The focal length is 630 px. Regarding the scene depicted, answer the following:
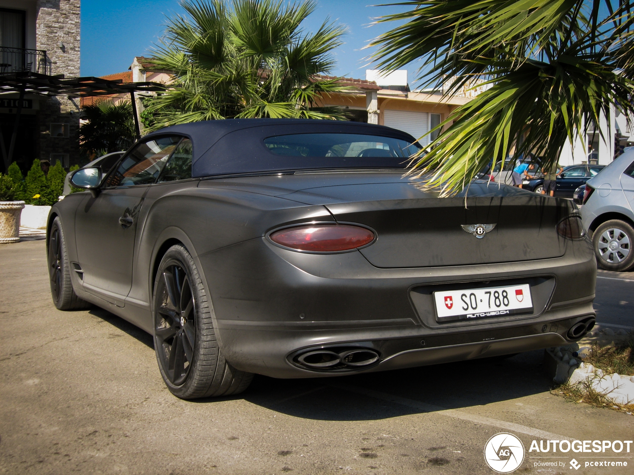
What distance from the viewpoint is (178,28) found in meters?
11.3

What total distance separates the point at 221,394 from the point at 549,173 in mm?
2147

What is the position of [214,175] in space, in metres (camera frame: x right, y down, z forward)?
(-0.56, -0.34, 3.44)

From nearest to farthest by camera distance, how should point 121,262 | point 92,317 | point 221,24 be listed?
point 121,262
point 92,317
point 221,24

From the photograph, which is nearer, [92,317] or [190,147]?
[190,147]

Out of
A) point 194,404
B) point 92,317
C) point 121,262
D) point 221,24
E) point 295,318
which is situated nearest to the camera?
point 295,318

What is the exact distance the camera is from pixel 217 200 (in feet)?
9.85

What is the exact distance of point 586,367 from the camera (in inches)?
133

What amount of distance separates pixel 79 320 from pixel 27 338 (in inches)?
23.4

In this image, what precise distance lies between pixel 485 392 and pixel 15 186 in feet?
37.4

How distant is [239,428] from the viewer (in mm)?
2877

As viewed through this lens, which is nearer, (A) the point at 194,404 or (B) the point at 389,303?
(B) the point at 389,303

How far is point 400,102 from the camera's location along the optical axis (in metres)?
27.7

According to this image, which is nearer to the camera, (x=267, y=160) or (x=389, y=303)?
(x=389, y=303)

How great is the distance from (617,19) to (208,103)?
860 centimetres

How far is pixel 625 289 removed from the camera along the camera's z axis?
6805 mm

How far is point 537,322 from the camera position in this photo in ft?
9.53

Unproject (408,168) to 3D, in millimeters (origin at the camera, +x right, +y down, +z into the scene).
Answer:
(545, -409, 3760)

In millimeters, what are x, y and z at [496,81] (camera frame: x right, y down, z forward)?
(838, -727, 2955)

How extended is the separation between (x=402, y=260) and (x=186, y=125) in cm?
196

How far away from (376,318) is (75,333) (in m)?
2.91

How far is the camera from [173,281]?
329cm

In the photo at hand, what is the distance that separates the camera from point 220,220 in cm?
289
